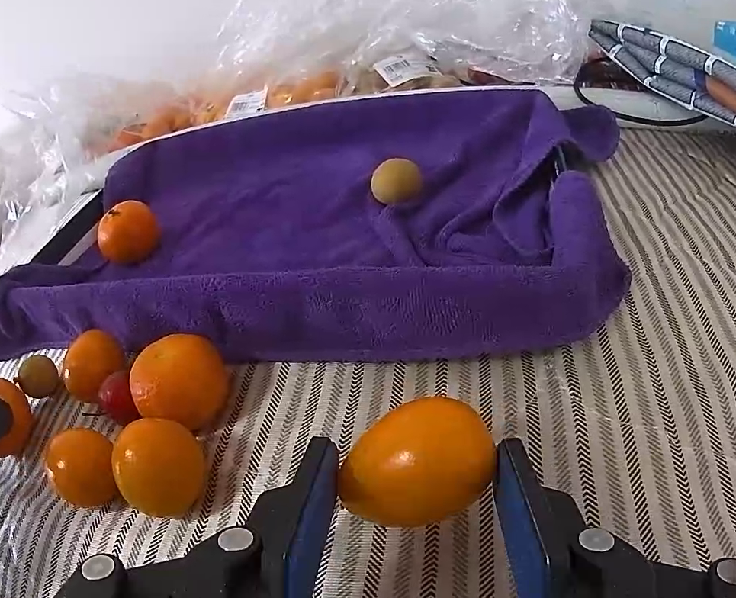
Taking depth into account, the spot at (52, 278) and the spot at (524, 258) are 11.4 inches apart.
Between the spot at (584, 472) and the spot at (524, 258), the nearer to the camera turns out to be the spot at (584, 472).
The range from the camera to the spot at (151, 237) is 10.8 inches.
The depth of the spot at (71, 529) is 5.7 inches.
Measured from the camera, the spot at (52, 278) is 10.4 inches away.
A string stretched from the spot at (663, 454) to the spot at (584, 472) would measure 1.1 inches.
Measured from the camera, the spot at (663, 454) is 4.8 inches away.
